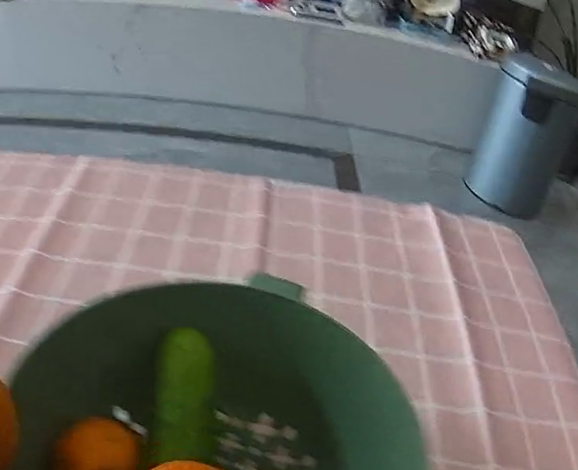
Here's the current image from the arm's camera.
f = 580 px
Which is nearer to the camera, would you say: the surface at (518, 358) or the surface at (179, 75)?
The surface at (518, 358)

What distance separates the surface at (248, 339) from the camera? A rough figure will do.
0.31 m

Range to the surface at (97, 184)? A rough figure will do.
0.51 m

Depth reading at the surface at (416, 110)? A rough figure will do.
1.67 m

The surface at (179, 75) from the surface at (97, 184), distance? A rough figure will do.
1.19 m

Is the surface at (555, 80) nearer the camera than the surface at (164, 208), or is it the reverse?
The surface at (164, 208)

